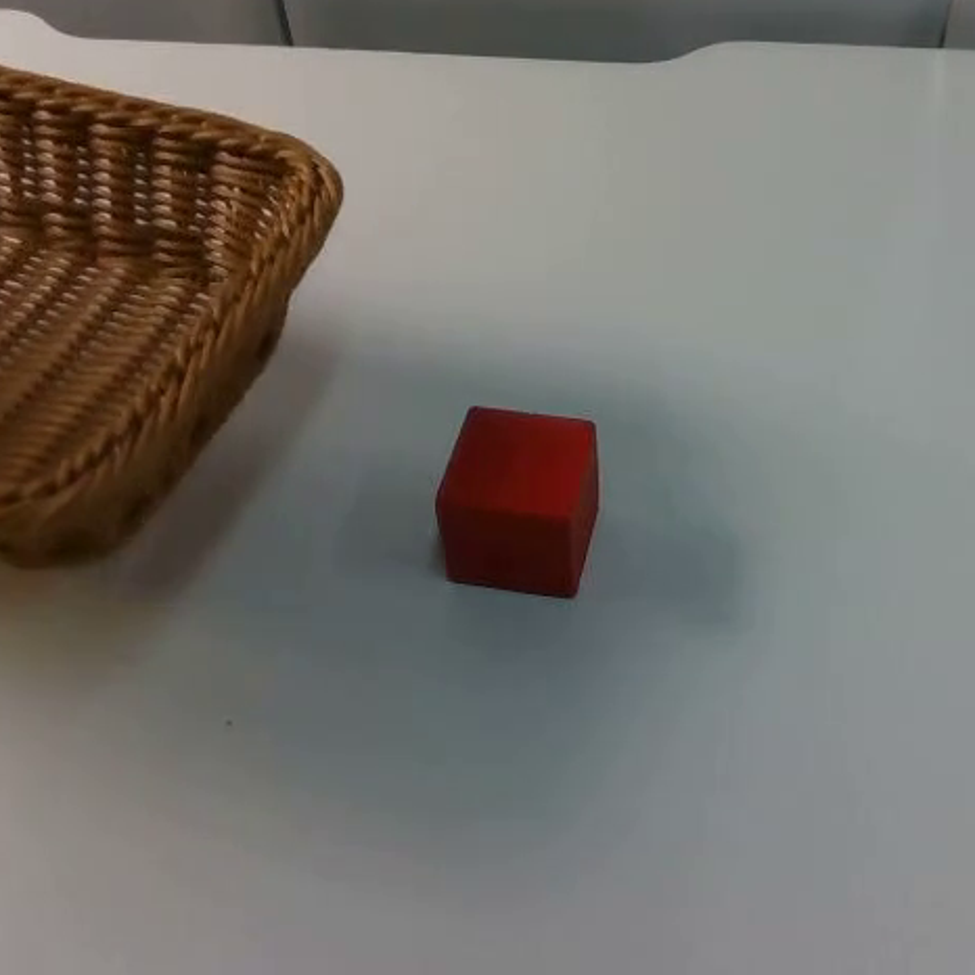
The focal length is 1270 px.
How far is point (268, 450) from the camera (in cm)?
53.1
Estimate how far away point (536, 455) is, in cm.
46.5
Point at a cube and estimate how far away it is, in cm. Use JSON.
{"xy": [522, 503], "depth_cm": 44.9}
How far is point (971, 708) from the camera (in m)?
0.45
